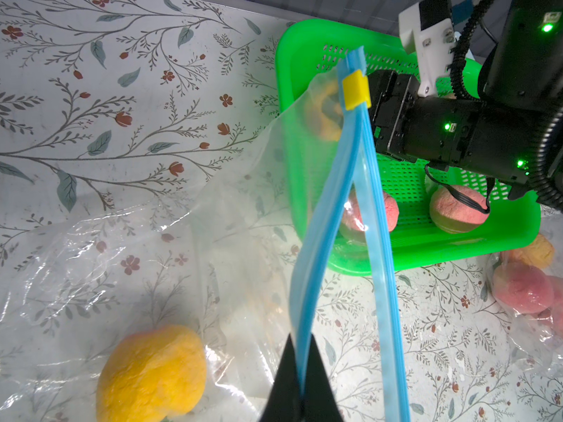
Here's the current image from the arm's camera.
Along the camera's viewing axis, the spot at (x=203, y=236) is 27.7 cm out.
The camera is separated from the spot at (x=528, y=57) by 13.2 cm.
The direct distance between the spot at (x=506, y=83) and the spot at (x=295, y=334) works out to 20.1 cm.
Between the spot at (x=295, y=334) and the spot at (x=506, y=83), the nearer to the camera turns out to be the spot at (x=295, y=334).
The camera sees the spot at (x=391, y=190) at a depth of 35.5 cm.
